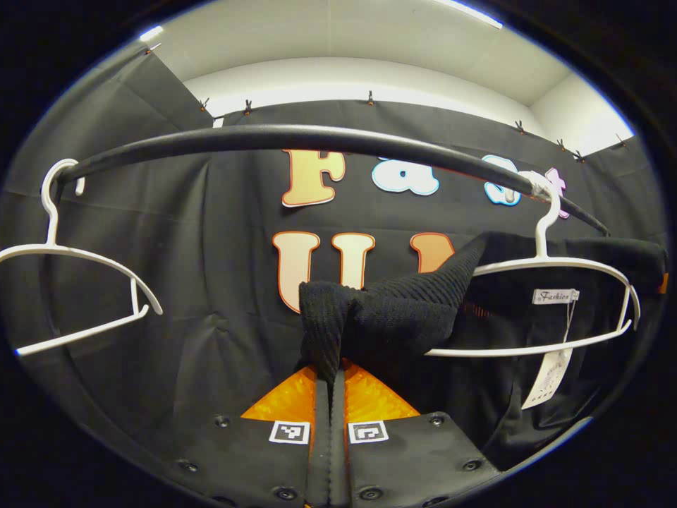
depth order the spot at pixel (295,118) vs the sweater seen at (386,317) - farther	The spot at pixel (295,118)
